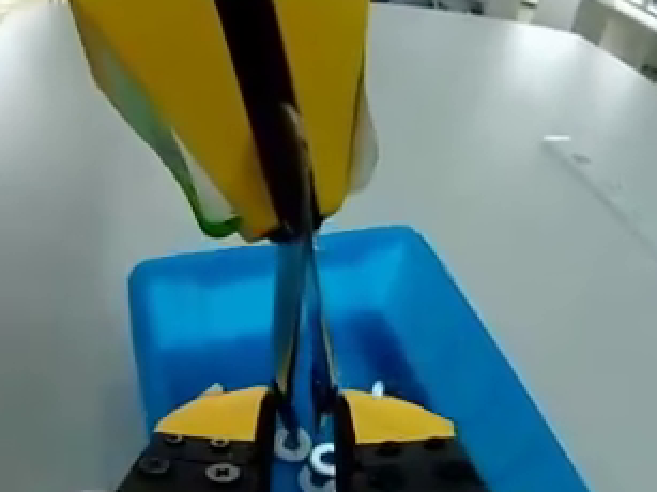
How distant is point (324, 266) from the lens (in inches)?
7.50

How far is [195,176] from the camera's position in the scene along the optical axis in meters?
0.057

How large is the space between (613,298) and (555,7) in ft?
10.285

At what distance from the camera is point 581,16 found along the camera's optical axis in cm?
237.0

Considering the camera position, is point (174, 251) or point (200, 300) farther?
point (174, 251)

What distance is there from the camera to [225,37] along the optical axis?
0.185ft

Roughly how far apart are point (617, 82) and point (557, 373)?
0.694 meters

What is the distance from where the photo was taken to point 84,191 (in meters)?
0.252

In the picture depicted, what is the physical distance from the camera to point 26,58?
37.6 centimetres

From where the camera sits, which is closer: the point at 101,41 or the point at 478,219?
the point at 101,41

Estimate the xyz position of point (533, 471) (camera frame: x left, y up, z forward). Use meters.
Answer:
(-0.072, -0.082, 0.134)

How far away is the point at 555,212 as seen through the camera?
318 mm

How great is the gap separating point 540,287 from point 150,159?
0.267m

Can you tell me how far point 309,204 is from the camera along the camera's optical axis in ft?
0.206

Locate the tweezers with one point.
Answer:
(294, 306)

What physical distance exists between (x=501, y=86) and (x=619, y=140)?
16.3 centimetres

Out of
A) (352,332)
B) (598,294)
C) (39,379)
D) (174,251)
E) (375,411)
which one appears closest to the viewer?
(375,411)

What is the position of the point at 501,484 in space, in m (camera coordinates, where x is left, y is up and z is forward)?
(-0.066, -0.093, 0.148)
